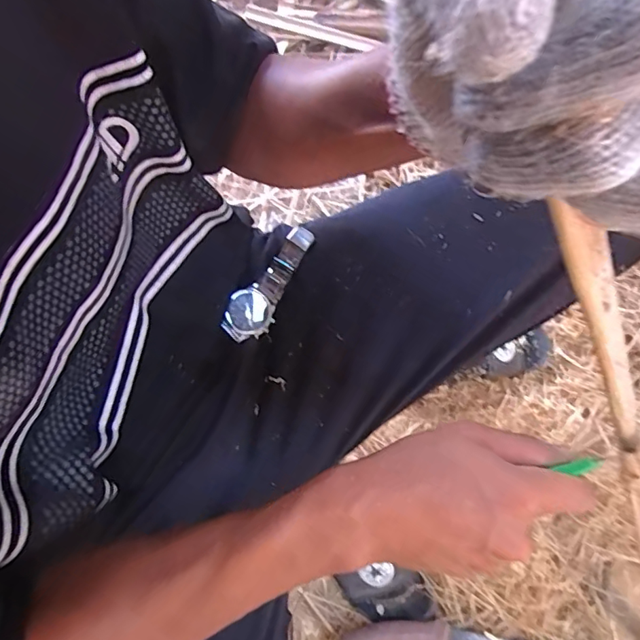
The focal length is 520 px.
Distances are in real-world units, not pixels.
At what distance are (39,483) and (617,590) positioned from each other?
675mm

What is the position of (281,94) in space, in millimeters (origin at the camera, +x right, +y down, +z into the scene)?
(-22, -131, 300)

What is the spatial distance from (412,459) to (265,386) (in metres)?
0.18

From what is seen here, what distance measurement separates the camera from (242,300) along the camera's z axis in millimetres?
425

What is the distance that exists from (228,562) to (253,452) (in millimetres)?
151

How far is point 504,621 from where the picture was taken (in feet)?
2.09

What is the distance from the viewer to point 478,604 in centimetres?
64.6

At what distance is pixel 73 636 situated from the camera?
25.5cm

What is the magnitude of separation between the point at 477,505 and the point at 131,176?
0.28 m

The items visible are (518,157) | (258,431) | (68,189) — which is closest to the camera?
(518,157)

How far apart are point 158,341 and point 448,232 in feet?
0.77

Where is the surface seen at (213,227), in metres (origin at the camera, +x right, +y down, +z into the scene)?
(-0.082, -0.071, 0.397)

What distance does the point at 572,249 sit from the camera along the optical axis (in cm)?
17.5

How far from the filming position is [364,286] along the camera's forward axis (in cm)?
40.6

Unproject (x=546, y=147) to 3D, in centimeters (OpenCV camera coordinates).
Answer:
(5.3, -4.0, 12.0)

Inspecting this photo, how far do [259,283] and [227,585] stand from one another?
242mm

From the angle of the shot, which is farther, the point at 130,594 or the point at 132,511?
the point at 132,511

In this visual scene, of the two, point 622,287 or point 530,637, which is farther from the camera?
point 622,287

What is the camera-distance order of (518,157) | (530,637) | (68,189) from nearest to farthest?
(518,157)
(68,189)
(530,637)

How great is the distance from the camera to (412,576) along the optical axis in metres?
0.65

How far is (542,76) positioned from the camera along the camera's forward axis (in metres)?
0.11

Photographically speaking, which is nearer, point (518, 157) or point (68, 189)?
point (518, 157)

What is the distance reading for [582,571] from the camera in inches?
25.52
